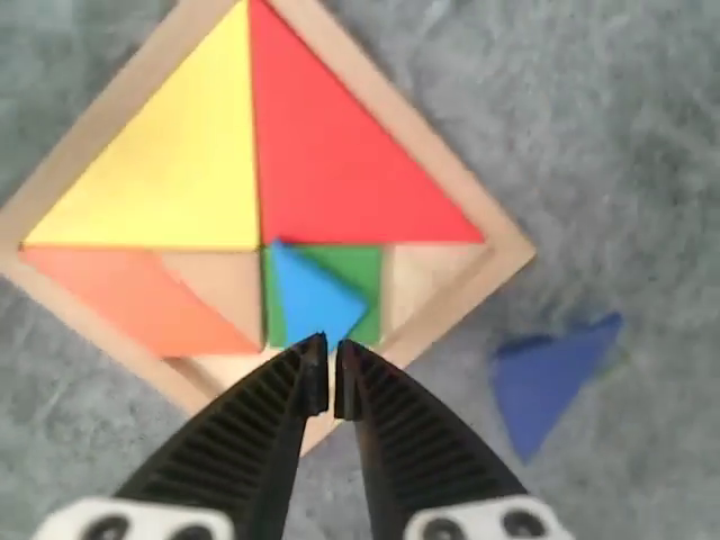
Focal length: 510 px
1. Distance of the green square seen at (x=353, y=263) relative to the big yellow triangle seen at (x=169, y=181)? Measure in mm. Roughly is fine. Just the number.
59
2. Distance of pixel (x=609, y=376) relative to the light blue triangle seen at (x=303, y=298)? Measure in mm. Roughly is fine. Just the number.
116
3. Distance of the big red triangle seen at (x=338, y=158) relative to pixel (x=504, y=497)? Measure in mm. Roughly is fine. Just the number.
101
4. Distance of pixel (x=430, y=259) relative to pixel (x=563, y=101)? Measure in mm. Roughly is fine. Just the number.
63
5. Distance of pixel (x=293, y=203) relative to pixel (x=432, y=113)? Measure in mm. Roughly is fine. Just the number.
50
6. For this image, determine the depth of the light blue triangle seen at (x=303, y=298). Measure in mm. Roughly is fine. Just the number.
157
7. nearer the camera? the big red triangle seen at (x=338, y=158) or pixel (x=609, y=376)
big red triangle seen at (x=338, y=158)
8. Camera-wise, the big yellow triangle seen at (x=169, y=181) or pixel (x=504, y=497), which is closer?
pixel (x=504, y=497)
